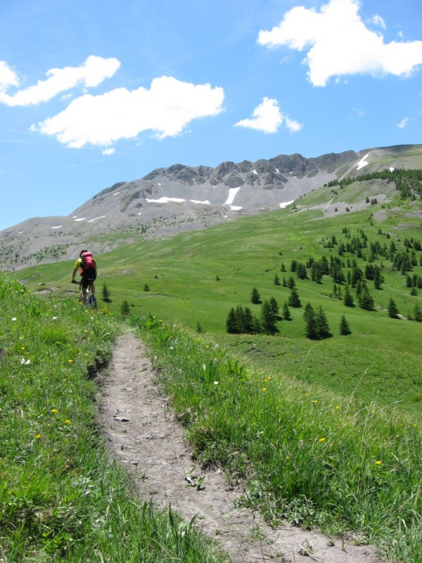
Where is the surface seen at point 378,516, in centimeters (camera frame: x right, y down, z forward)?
(179, 251, 398)

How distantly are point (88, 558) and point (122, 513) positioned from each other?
1.70ft

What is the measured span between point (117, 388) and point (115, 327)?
239 inches

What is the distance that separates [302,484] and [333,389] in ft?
72.3

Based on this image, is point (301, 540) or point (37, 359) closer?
point (301, 540)

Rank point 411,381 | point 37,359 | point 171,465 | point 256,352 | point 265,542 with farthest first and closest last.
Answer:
point 256,352
point 411,381
point 37,359
point 171,465
point 265,542

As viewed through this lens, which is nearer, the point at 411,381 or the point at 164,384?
the point at 164,384

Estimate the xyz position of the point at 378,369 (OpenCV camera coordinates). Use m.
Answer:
(13.24, 6.97, 29.42)

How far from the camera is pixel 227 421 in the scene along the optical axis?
571 cm

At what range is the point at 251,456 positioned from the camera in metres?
5.09

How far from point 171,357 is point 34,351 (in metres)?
3.21

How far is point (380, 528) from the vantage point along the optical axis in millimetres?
3797

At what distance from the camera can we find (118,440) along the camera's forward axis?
20.0 ft

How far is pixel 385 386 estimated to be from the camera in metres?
26.7

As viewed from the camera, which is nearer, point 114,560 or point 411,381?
point 114,560

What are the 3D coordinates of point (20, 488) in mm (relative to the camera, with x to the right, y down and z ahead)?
(-1958, 2124, 3836)

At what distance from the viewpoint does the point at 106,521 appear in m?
3.73

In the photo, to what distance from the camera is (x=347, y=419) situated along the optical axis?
20.7 ft

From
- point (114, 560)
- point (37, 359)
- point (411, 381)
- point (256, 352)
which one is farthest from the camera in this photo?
point (256, 352)

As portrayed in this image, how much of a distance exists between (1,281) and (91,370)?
21.7 feet

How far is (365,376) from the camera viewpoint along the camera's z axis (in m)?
27.5

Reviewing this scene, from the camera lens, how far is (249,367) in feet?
32.7

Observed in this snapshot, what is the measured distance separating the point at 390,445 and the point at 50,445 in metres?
4.76
